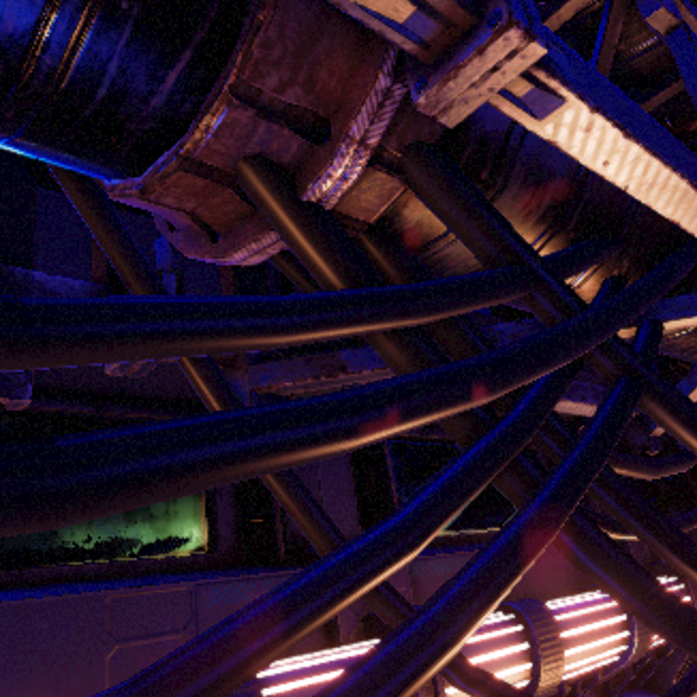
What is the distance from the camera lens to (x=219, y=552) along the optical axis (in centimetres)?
593

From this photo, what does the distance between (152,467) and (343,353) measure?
2173 millimetres

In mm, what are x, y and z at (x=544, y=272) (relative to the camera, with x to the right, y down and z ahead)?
(765, -297, 2559)

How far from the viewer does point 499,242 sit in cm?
248

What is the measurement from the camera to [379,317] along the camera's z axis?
187cm

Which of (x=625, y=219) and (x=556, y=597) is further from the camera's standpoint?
(x=556, y=597)

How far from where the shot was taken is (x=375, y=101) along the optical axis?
203cm

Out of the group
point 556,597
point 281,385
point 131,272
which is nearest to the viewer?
point 131,272

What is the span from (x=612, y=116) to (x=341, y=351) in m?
1.65

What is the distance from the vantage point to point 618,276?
11.4 feet

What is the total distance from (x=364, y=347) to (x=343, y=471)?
3.88 m

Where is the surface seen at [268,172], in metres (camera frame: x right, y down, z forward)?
(-0.24, -0.55, 2.18)

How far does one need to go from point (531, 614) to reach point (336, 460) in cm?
236

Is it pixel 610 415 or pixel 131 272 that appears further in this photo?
pixel 131 272

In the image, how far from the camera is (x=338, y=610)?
5.29ft

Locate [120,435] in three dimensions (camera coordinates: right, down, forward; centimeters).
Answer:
(-33, 13, 110)

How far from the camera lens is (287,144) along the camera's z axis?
2138 millimetres

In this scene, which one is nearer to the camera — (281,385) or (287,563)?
(281,385)

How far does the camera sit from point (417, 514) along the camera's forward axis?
1864 mm

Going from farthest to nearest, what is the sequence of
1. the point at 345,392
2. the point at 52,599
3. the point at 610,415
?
the point at 52,599 → the point at 610,415 → the point at 345,392

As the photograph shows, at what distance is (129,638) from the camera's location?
4728mm

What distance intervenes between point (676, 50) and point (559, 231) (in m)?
1.79

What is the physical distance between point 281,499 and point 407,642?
154cm
